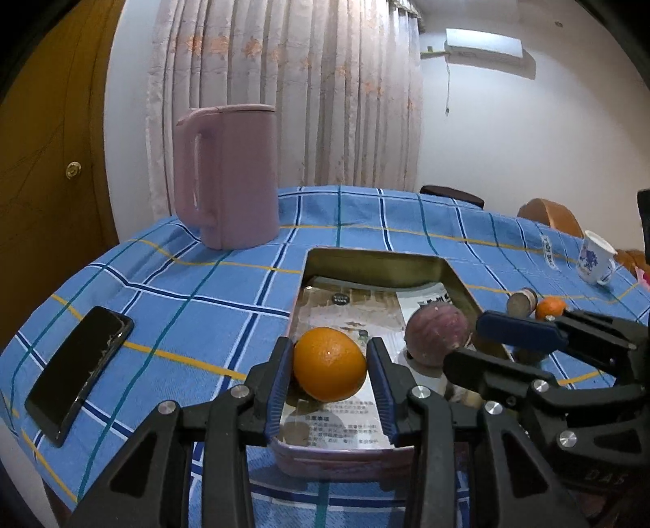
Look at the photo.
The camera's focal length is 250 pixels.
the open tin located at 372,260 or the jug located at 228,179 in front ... The open tin
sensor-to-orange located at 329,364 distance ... 10.8 cm
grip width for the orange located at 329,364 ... 3.8 cm
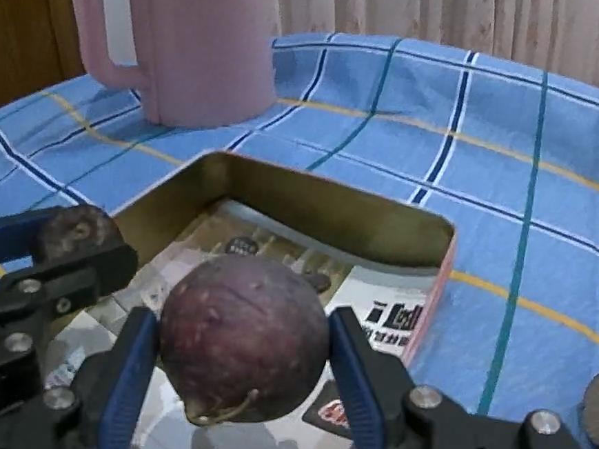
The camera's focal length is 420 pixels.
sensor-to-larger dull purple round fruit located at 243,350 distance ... 9.5 cm
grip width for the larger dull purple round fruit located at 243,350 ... 4.4 cm
